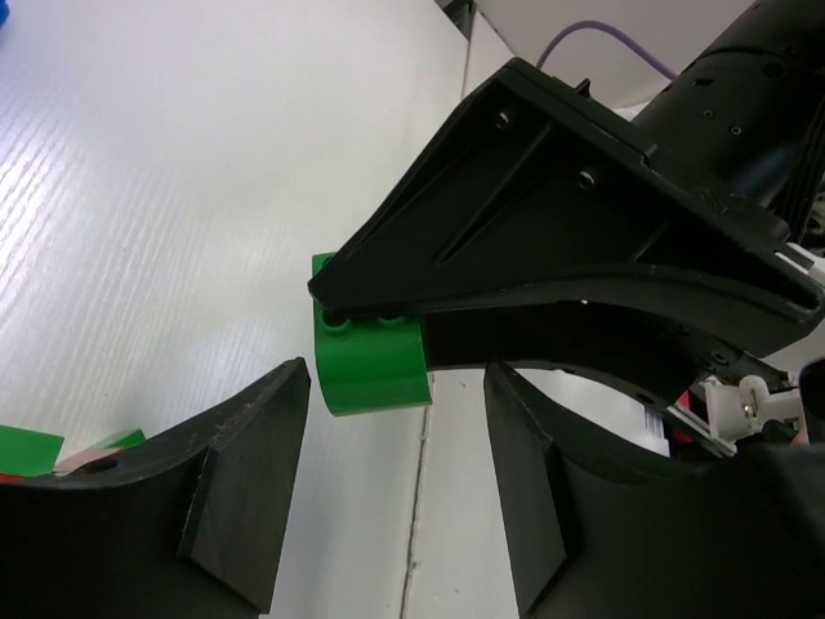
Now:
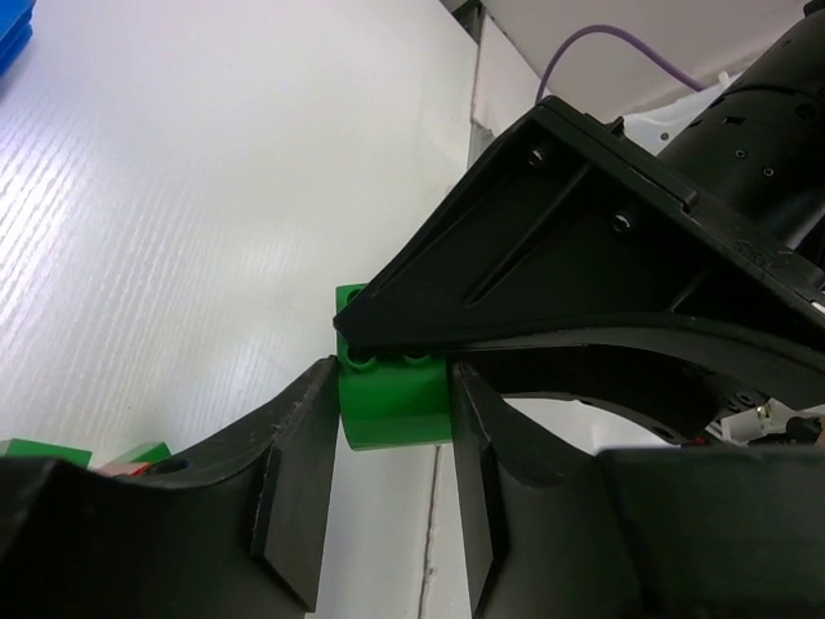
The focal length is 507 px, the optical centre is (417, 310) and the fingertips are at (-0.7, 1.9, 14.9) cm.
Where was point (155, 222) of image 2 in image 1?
[135, 209]
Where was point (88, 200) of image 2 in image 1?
[66, 184]
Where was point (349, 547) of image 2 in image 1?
[331, 539]
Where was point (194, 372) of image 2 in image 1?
[173, 360]
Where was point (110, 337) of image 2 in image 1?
[86, 323]
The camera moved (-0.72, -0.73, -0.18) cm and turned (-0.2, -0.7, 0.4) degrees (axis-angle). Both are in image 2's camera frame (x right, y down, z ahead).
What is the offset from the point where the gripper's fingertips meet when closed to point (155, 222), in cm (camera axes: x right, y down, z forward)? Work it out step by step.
Same point in image 1: (135, 209)
Lens distortion: small
Without the rotation = (135, 209) rotated by (0.2, 0.7, -0.4) degrees = (142, 210)
Parallax in x = 142 - 155 = -13 px
Pixels from centre = 142 - 417 = -275 px
Depth = (focal length × move right - pixels from centre × move ahead) / parallax = (507 × (-0.72) - (-275) × (-0.18)) / (-13) = (-365.04 - 49.5) / (-13) = -414.54 / (-13) = 31.9 cm
Right of the camera ≈ -16.7 cm
Down from the camera ≈ -5.6 cm
Offset = (right, down, depth) - fingertips = (-16.7, -5.6, 31.9) - (-0.7, 1.9, 14.9) = (-16.0, -7.5, 17.0) cm
Between the fingers? no
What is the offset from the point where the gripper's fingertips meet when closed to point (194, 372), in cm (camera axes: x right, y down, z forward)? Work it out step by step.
Same point in image 1: (173, 360)
Lens distortion: small
Without the rotation = (173, 360) rotated by (0.2, 0.7, -0.4) degrees = (181, 360)
Parallax in x = 181 - 194 = -13 px
Pixels from centre = 181 - 417 = -236 px
Depth = (focal length × move right - pixels from centre × move ahead) / parallax = (507 × (-0.72) - (-236) × (-0.18)) / (-13) = (-365.04 - 42.48) / (-13) = -407.52 / (-13) = 31.3 cm
Right of the camera = (x - centre x) × depth / focal length = (194 - 417) × 31.3 / 507 = -13.8 cm
Down from the camera = (y - centre y) × depth / focal length = (372 - 310) × 31.3 / 507 = 3.8 cm
Offset = (right, down, depth) - fingertips = (-13.8, 3.8, 31.3) - (-0.7, 1.9, 14.9) = (-13.1, 1.9, 16.4) cm
Between the fingers? no
